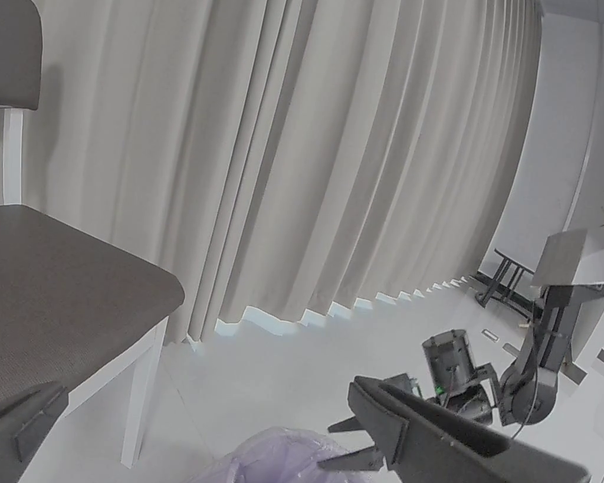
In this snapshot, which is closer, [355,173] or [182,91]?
[182,91]

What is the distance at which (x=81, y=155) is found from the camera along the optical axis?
0.459 m

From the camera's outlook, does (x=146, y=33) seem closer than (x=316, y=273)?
Yes

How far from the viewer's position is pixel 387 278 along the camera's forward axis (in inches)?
67.26

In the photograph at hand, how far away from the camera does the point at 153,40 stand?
528 mm

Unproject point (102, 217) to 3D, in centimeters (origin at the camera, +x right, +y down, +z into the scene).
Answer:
(-45.2, -5.5, 60.2)

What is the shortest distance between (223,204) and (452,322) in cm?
168.7

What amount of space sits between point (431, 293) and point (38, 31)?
244.8 cm

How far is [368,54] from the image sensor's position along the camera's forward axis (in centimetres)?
89.5

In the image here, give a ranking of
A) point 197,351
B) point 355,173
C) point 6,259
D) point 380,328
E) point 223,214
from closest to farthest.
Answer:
point 6,259 < point 223,214 < point 197,351 < point 355,173 < point 380,328

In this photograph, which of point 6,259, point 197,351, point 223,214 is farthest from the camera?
point 197,351

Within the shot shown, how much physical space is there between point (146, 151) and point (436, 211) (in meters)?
1.577

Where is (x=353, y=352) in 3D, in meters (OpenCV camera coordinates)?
(0.211, 0.420, 1.177)

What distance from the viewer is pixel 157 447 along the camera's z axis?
516mm

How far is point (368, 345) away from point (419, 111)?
3.099ft

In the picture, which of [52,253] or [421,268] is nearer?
[52,253]

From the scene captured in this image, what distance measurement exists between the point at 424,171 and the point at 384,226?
353 millimetres

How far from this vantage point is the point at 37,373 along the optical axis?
0.146 m

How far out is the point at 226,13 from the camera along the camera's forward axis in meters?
0.586

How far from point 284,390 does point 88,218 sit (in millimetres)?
703

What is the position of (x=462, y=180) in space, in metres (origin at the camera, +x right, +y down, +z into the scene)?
(0.937, -0.336, 1.748)

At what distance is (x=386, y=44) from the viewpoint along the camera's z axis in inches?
35.15

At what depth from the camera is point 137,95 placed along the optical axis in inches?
22.28
